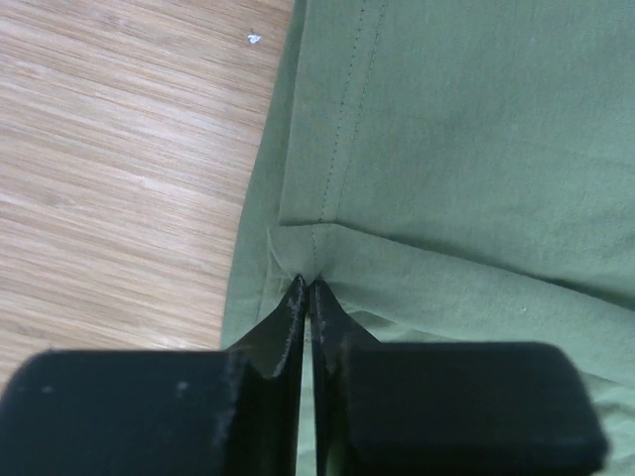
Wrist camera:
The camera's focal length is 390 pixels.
> i need the depth for point column 570, row 305
Give it in inches. No need to be exact.
6 in
> Compute the depth of point column 501, row 152 in camera coordinates. Give it in inches. No need to be exact.
5 in
> Calculate the distance from point column 501, row 152 to point column 570, row 305. Give it in inches. No need to be exact.
3 in
> Does point column 289, row 330 lie beyond 4.8 in of the camera? True or false?
False
> What's the distance from my viewpoint to point column 20, row 138? Give it in inches. No need to be exact.
6 in
> Checking: how far is point column 20, row 138 from point column 266, row 164? Give it in inches. No need to be exact.
4 in
> Report the depth value at point column 266, row 164. Give it in inches. No need to be exact.
5 in
> Depth of point column 436, row 134 from the viewer? Give it in inches. No need to be exact.
5 in
